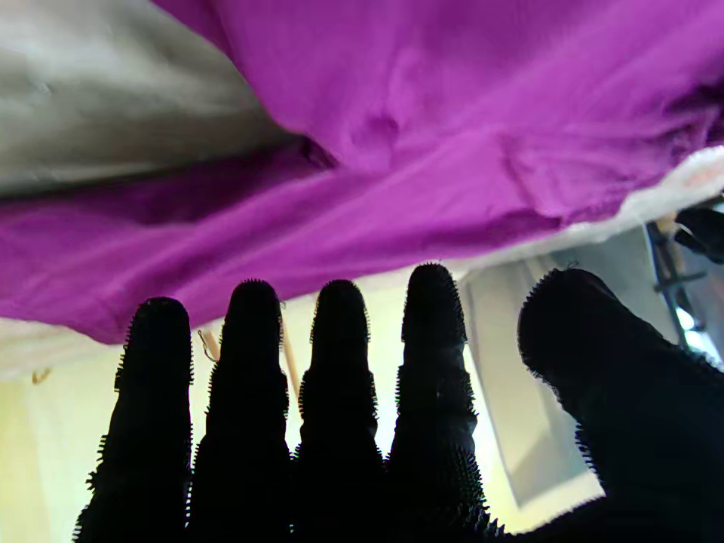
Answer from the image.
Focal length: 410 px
The distance from the camera to the point at (594, 265) is 87.7 cm.
Seen from the camera, the point at (68, 302) lies at a depth of 18.8 cm.
In this image, the depth of the point at (69, 265) is roughly 14.5 cm.
In terms of distance to the camera, between the point at (81, 111) and the point at (127, 308) the larger belongs to the point at (127, 308).
Depth-wise, the point at (504, 346) exceeds the point at (30, 35) by 64.6 cm.
